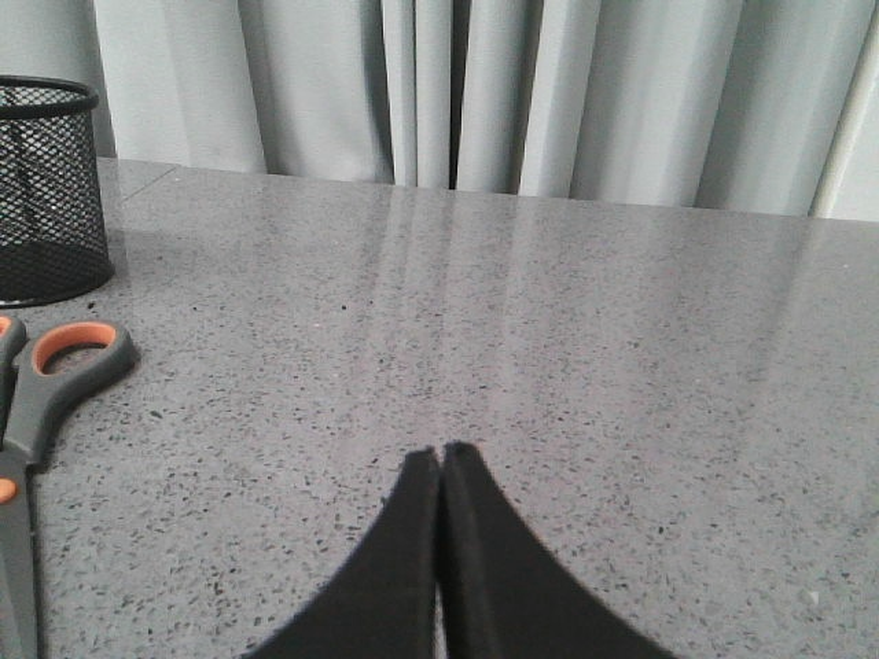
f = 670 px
Q1. How far away is the scissors at column 37, row 397 from the hand's fingertips? Give it in centimeters.
A1. 20.2

